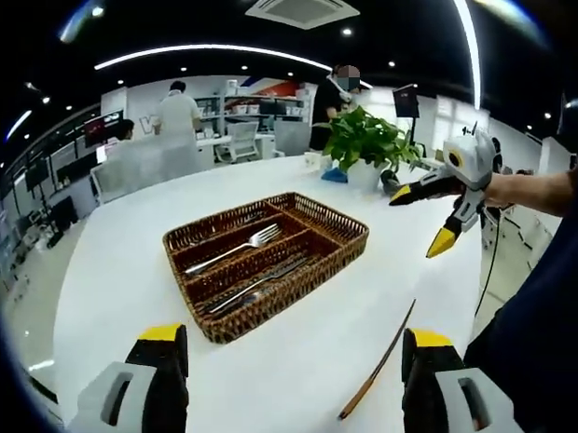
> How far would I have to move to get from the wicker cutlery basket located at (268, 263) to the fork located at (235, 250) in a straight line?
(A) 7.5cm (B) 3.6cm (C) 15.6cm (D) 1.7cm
(A) 7.5cm
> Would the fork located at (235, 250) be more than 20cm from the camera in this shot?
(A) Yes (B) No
(A) Yes
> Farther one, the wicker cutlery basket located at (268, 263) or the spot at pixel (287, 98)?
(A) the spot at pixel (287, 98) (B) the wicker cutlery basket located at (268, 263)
(A) the spot at pixel (287, 98)
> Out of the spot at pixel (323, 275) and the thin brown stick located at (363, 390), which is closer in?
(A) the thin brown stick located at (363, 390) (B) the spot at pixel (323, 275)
(A) the thin brown stick located at (363, 390)
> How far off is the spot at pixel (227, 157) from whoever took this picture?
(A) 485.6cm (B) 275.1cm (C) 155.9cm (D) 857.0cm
(B) 275.1cm
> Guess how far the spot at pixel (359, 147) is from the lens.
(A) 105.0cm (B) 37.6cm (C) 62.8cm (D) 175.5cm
(C) 62.8cm
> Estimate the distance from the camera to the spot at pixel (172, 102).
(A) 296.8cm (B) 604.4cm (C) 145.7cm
(C) 145.7cm
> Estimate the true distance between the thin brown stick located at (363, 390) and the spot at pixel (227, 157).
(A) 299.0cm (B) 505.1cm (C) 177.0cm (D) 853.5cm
(A) 299.0cm
